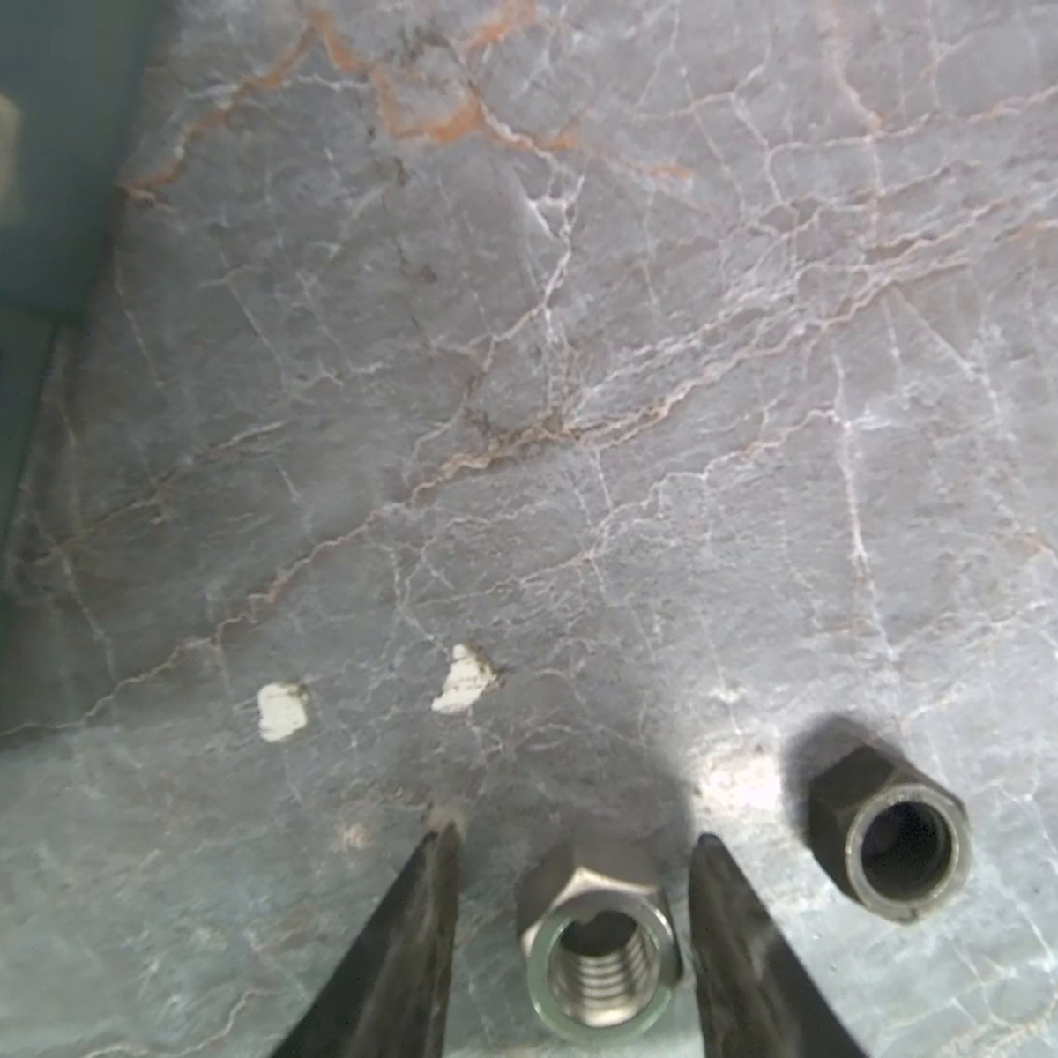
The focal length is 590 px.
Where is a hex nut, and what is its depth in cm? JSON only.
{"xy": [890, 828], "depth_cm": 9.8}
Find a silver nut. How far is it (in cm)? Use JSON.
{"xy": [596, 931], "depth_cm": 9.9}
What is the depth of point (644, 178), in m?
0.10
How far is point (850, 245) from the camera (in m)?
0.10
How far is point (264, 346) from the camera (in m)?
0.09
